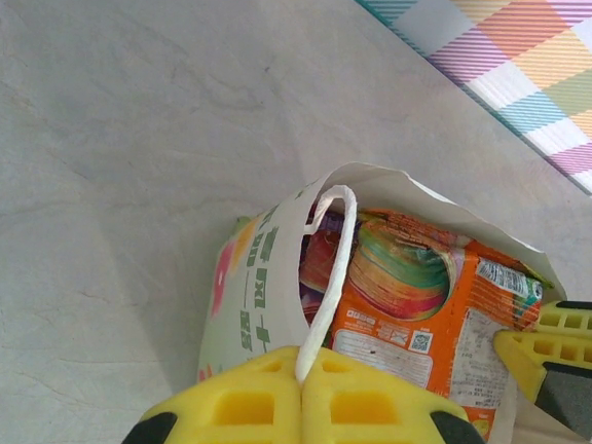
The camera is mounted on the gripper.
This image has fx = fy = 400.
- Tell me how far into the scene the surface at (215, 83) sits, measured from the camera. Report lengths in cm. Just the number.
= 44
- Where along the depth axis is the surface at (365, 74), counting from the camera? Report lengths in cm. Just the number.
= 56
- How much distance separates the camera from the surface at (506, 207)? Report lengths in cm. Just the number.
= 69
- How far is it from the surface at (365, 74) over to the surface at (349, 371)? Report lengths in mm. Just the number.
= 545
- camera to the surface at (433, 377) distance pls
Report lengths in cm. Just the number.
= 23
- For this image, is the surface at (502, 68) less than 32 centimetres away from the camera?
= Nope.
